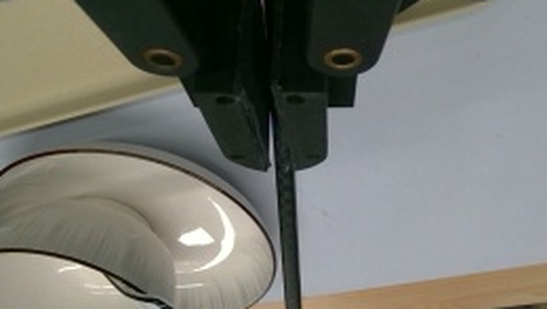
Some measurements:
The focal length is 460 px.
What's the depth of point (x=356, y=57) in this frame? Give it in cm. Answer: 6.8
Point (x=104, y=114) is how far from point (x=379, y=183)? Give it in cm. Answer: 16.5
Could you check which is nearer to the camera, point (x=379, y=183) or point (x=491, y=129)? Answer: point (x=491, y=129)
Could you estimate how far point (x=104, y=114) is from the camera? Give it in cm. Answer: 26.7
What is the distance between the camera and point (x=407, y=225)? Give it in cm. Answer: 30.3
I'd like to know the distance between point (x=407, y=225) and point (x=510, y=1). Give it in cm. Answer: 16.2
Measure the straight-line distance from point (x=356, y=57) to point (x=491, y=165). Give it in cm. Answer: 22.4
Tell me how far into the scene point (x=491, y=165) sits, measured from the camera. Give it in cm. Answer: 25.8
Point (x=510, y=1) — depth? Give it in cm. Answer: 19.2
